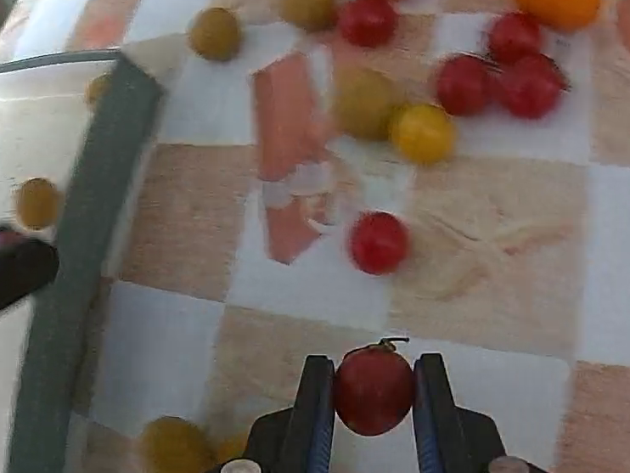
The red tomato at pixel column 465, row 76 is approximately 20 millimetres in width.
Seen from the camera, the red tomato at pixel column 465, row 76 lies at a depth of 172 millimetres.
